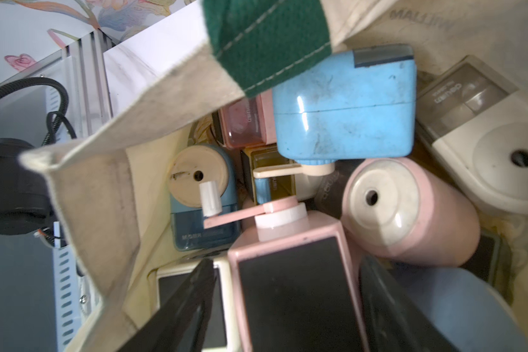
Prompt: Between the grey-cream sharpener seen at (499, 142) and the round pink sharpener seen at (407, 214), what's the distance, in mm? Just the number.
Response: 54

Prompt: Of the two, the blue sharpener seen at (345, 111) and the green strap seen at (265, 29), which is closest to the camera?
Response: green strap

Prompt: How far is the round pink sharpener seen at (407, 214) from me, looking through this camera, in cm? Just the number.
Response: 10.8

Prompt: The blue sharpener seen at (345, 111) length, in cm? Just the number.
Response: 7.9

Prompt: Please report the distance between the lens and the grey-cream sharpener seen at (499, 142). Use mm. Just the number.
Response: 103

